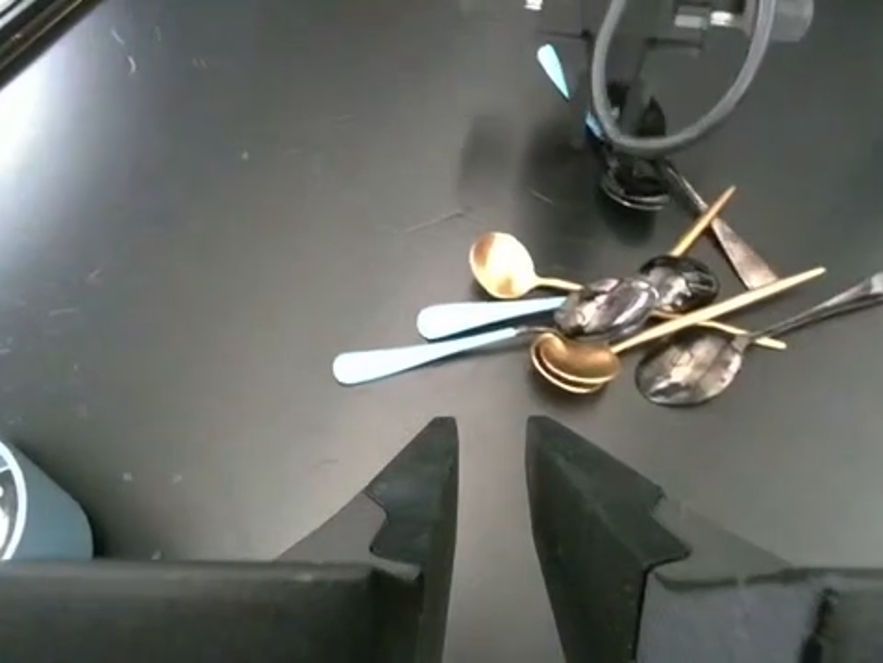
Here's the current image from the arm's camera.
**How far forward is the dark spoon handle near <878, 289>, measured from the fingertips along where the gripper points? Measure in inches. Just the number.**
9.0

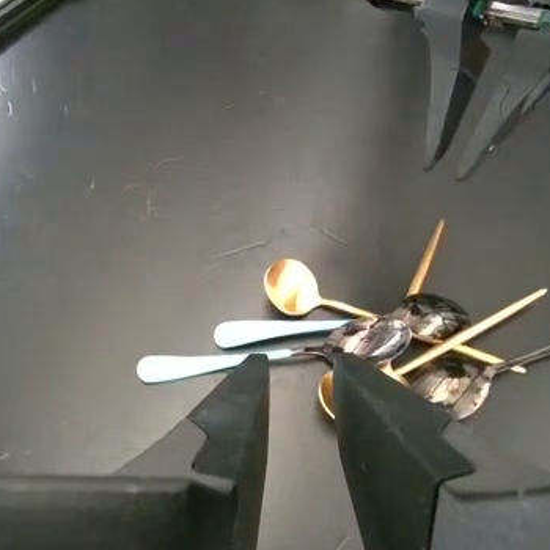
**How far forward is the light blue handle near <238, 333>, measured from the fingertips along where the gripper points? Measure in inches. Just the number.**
8.1

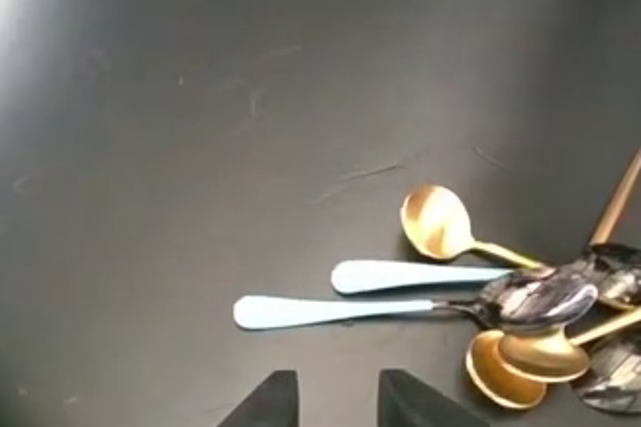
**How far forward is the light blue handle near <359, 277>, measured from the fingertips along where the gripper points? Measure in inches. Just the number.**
8.2

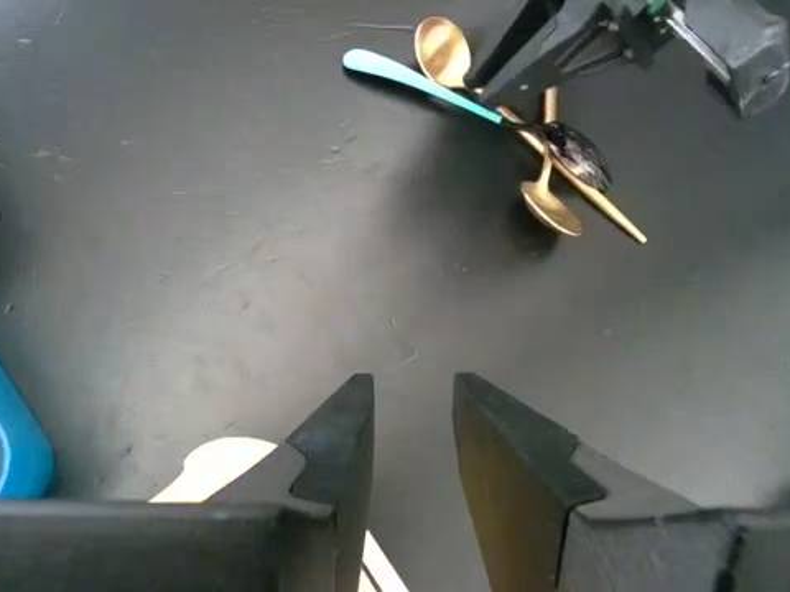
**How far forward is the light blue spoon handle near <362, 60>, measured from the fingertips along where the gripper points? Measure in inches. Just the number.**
9.2

